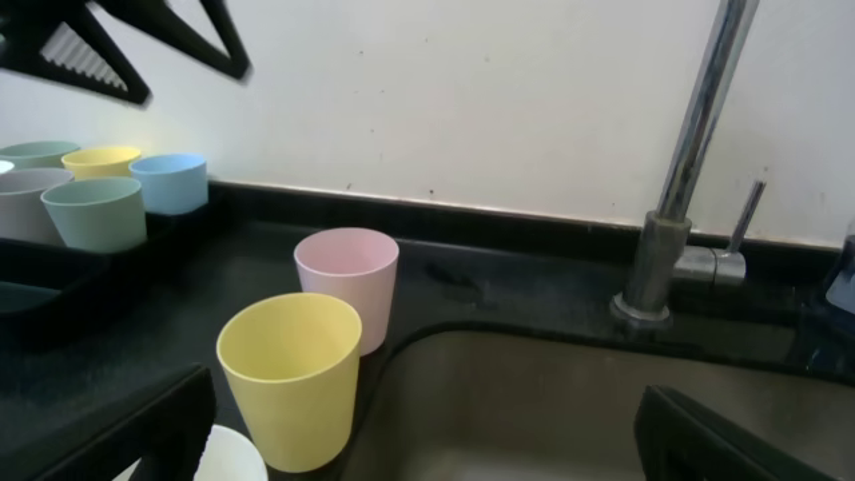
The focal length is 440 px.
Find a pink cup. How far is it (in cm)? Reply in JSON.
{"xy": [345, 258], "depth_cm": 35.6}
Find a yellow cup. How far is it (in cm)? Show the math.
Pixel: (289, 340)
Endpoints: (273, 297), (334, 455)
Size in the image = √((334 − 273)² + (455 − 297)²) = 169 px
True size ≈ 10.1 cm
Distance = focal length × true size ÷ size in the image = 440 × 10.1 ÷ 169 = 26.3 cm
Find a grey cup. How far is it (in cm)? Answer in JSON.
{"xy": [96, 209], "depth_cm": 37.5}
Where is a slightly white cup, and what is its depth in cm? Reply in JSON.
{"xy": [230, 462], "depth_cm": 25.2}
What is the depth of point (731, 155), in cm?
43.8
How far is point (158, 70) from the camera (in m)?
0.50
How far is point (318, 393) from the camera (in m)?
0.22
